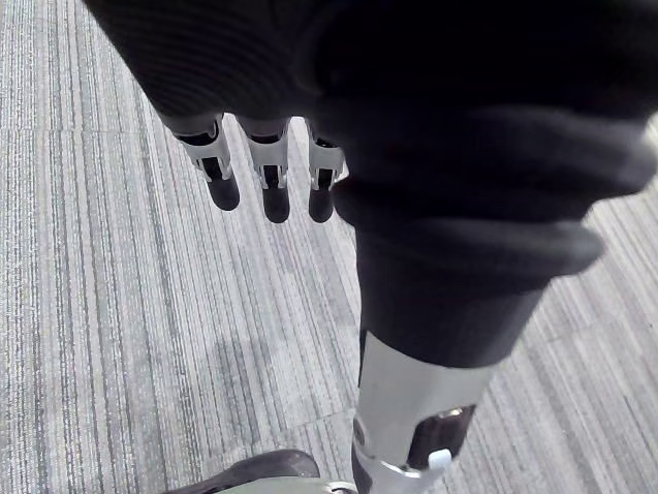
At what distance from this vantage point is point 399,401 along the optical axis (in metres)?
0.072

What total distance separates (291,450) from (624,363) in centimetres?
59.2

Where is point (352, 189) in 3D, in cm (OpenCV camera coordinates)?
(0.5, -1.1, 6.1)

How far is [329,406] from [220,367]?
0.135m

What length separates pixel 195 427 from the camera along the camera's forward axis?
13.07 inches

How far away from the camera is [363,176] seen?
61mm

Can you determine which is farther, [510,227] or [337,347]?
[337,347]

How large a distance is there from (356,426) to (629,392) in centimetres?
68.3

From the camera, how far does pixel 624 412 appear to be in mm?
485

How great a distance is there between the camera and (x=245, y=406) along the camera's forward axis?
349 millimetres

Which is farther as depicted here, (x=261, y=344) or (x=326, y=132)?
(x=261, y=344)

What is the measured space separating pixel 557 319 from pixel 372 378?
58.3 centimetres

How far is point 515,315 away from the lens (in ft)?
0.197

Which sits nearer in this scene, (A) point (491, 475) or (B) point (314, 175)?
(B) point (314, 175)

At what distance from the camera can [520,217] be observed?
52 millimetres

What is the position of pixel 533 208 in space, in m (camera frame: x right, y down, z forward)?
(0.034, -0.006, 0.051)

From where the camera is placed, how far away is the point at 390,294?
0.060 m

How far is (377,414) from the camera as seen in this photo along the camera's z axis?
0.256ft

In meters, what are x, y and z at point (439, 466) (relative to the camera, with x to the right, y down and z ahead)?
(0.032, 0.063, 0.086)

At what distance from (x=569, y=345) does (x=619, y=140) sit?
1.964 feet

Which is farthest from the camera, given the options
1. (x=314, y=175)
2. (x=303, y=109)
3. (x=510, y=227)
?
(x=314, y=175)

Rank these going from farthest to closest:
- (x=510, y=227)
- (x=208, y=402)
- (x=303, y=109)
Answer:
1. (x=208, y=402)
2. (x=303, y=109)
3. (x=510, y=227)

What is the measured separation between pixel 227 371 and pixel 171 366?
0.196 ft
